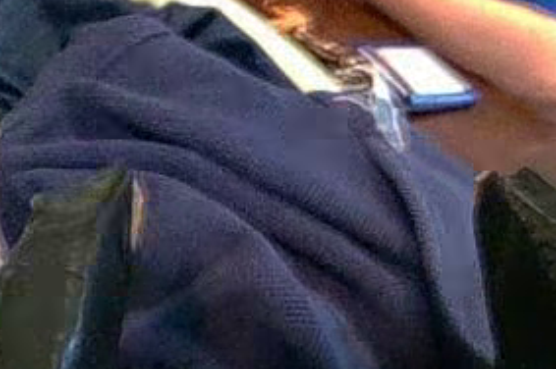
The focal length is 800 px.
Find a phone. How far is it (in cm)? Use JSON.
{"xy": [429, 87], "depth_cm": 51.0}
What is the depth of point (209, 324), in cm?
13.3
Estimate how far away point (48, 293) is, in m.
0.079
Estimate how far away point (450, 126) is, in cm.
49.7
